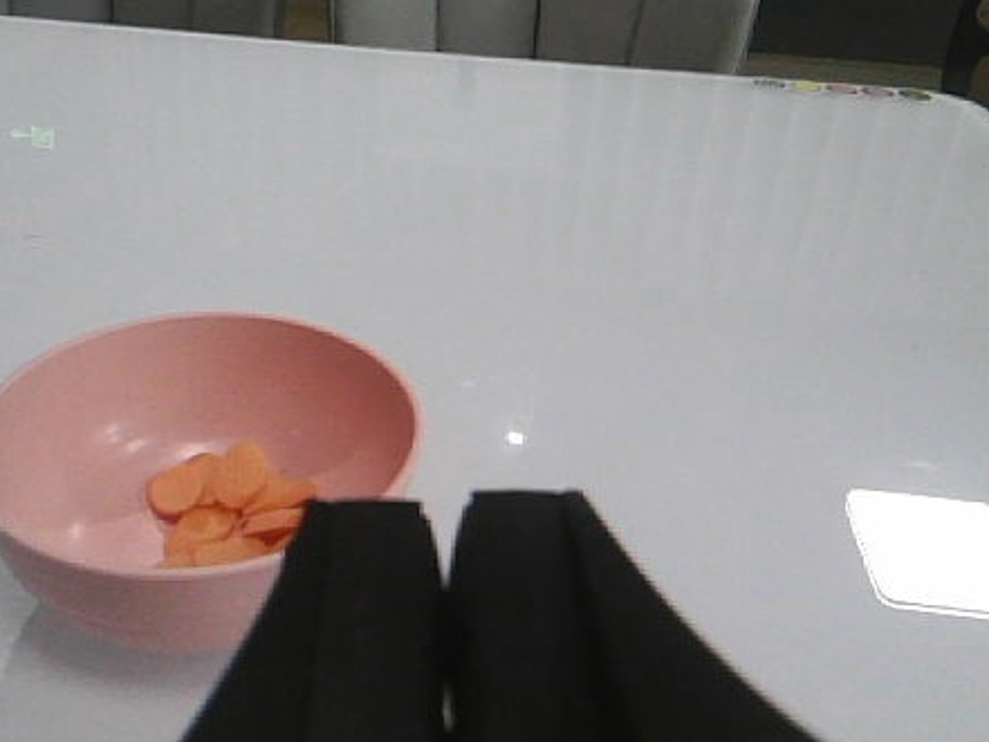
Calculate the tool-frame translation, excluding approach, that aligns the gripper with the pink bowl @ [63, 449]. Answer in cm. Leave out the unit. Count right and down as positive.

(-12.1, 10.8)

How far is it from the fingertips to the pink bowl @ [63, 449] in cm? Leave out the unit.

27.4

